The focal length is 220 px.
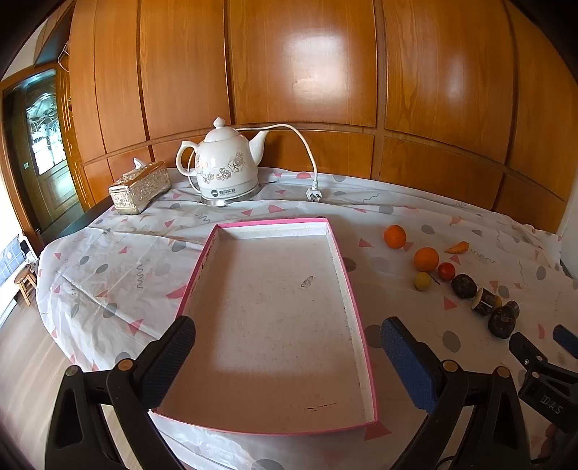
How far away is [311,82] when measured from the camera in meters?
0.41

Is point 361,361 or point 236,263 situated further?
point 236,263

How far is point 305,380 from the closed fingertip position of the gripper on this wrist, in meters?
0.10

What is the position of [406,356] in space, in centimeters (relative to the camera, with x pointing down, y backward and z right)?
(4.3, -7.4, 4.9)

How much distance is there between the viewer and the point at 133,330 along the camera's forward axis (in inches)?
8.73

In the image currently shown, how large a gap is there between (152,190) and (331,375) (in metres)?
0.63

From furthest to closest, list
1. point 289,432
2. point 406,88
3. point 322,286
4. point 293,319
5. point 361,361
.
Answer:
point 406,88 > point 322,286 > point 293,319 > point 361,361 > point 289,432

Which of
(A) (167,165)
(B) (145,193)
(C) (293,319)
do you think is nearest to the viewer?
(C) (293,319)

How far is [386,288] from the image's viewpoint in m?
0.27

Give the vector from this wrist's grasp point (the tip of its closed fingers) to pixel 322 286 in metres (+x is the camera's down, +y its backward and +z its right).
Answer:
(0.009, -0.144, 0.045)

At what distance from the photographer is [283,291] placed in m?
0.27

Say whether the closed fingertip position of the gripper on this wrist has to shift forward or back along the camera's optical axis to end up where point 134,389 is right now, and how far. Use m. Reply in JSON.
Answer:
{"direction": "back", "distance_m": 0.079}

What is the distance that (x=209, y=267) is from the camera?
310mm

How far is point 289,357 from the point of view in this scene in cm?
20.2

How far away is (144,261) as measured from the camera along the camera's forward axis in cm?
33.7

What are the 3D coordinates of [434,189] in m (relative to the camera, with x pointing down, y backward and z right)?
(-0.159, -0.462, 0.379)

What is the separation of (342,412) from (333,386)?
2.8 cm

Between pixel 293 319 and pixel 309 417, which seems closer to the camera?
pixel 309 417

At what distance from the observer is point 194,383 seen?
6.93 inches

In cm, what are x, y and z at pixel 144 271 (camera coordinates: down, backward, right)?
(3.3, -31.7, -24.0)

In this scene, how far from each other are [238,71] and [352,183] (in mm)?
423

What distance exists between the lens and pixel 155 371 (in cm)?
6.4

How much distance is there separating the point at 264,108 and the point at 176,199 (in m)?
0.33

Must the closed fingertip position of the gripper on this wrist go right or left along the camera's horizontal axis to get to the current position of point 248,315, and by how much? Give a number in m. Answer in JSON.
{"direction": "left", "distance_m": 0.044}

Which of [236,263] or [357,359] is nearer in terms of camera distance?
[357,359]

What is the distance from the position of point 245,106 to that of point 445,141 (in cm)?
51.7
